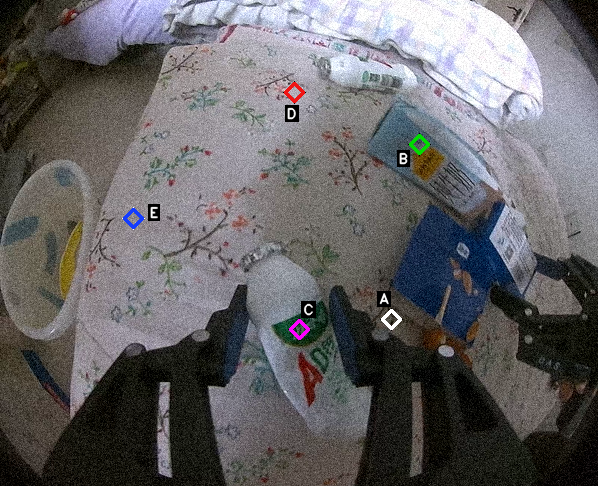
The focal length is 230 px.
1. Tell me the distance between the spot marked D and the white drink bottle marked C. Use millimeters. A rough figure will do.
approximately 197 mm
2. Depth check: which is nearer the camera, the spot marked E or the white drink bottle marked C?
the white drink bottle marked C
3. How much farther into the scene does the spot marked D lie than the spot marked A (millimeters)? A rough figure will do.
approximately 54 mm
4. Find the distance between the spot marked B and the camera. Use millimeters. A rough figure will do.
approximately 140 mm
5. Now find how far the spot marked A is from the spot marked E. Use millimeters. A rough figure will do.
approximately 183 mm
